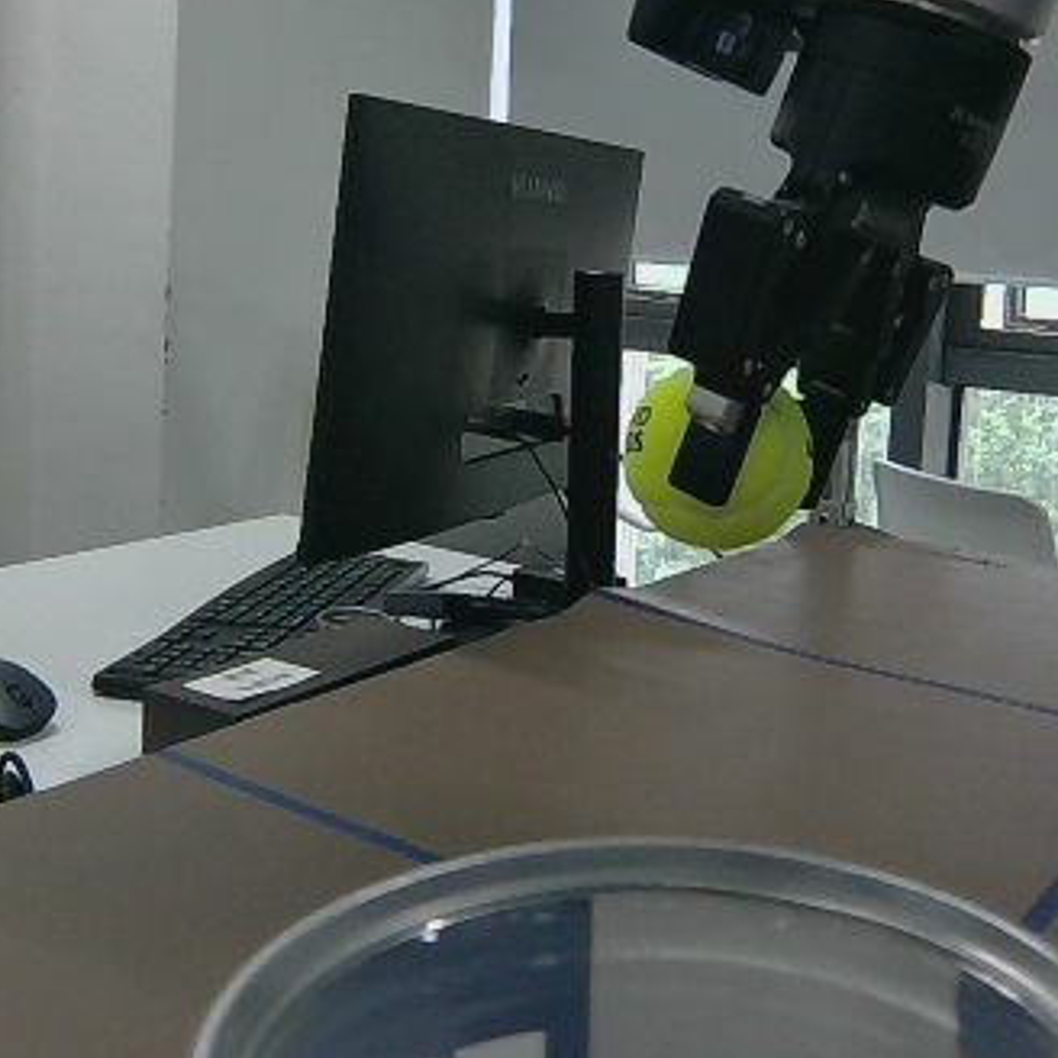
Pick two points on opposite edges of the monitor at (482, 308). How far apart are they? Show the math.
Actual span ≈ 31.1 cm
Opposite edges: (459, 524), (503, 124)
Apparent span = sqrt((503 - 459)^2 + (524 - 124)^2) = 402 px
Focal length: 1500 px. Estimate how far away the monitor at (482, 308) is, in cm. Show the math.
Depth = focal length * actual span / apparent span = 1500 * 31.1 / 402 = 116.0 cm
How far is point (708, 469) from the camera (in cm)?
48.9
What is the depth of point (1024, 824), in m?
0.710
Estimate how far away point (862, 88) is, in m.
0.484
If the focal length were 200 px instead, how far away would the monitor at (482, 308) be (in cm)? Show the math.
Depth = focal length * actual span / apparent span = 200 * 31.1 / 402 = 15.5 cm
